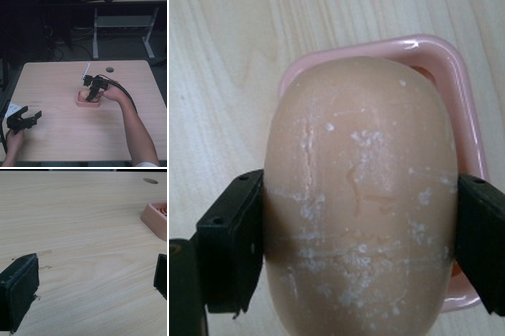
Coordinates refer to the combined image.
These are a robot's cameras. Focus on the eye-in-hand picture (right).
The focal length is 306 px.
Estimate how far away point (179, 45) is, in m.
0.17
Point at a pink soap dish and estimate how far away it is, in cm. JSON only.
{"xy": [451, 66], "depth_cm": 13.5}
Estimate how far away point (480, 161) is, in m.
0.14
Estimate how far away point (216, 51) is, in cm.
16.9
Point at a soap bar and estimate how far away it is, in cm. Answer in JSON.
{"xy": [360, 203], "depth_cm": 7.4}
